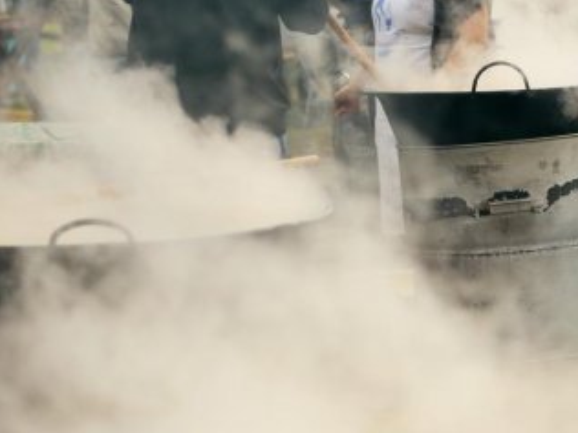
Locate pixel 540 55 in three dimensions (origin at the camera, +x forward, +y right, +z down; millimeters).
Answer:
(5277, 819, -525)

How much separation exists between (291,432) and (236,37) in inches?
83.5

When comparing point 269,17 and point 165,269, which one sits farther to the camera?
point 269,17

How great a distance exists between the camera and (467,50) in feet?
16.2

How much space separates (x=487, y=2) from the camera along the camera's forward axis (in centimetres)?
499

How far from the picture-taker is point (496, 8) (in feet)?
18.1

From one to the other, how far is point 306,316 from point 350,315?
0.11 meters

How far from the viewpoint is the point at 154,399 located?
3.16m

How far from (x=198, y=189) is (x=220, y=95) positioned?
1003mm

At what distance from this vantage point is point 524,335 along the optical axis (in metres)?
4.71

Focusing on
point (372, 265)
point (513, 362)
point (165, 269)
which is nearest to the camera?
point (165, 269)

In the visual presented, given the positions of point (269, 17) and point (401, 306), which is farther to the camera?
point (269, 17)

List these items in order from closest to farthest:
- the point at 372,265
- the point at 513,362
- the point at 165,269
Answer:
the point at 165,269, the point at 372,265, the point at 513,362

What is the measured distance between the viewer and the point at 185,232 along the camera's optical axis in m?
3.31

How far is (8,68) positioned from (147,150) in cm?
792

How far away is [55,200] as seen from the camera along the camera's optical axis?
3.83m

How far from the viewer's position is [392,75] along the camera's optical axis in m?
5.13

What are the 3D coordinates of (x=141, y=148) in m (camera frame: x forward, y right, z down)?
(4.10, -0.36, -0.17)

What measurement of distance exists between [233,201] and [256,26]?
4.03 feet

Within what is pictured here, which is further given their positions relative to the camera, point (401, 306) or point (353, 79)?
point (353, 79)

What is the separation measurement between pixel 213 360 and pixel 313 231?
0.36 metres

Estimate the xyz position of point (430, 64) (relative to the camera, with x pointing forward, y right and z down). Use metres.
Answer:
(5.08, 0.44, -0.47)

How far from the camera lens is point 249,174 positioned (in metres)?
3.82
